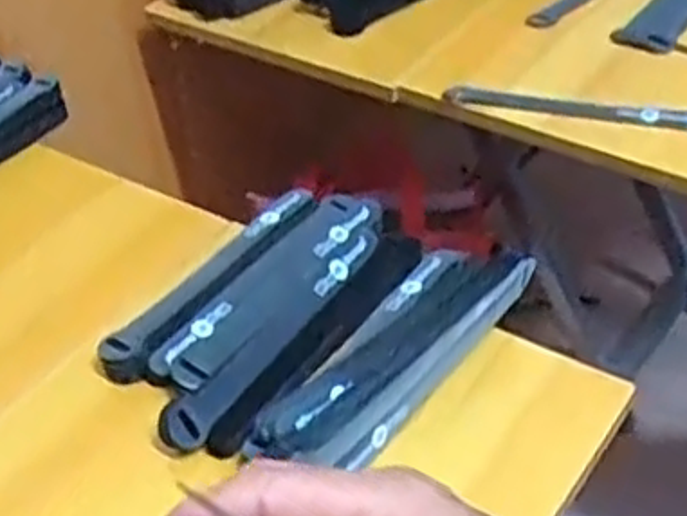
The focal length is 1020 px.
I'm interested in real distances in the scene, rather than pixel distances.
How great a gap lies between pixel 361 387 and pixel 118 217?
0.845 feet

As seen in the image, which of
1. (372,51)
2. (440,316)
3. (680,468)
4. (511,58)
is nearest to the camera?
(440,316)

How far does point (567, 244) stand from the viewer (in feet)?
4.568

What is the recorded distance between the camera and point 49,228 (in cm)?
70.2

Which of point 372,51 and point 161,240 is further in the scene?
point 372,51

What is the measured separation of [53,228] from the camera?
2.302ft

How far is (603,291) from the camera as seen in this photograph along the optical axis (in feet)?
4.769

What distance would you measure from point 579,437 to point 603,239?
0.786 m

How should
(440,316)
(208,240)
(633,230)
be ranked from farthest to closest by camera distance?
(633,230), (208,240), (440,316)

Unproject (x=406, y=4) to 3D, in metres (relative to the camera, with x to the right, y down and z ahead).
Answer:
(0.059, -0.238, 0.966)

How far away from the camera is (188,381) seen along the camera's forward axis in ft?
1.932

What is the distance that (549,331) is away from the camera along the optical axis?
1.243 metres

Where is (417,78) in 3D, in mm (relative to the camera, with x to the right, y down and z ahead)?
(68, -165, 949)

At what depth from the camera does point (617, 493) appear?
1162mm

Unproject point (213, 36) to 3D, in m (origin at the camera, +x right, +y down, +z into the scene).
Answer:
(-0.121, -0.207, 0.949)

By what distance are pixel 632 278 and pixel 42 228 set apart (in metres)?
0.940

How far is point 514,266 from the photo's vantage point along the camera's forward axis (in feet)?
2.024

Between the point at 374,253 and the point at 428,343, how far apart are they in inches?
4.41

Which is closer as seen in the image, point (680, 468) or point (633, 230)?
point (680, 468)

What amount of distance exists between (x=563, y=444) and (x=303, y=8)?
49.5 centimetres

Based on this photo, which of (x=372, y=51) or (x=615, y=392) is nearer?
(x=615, y=392)

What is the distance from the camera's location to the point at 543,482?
66.1cm

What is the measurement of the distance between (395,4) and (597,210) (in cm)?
48.9
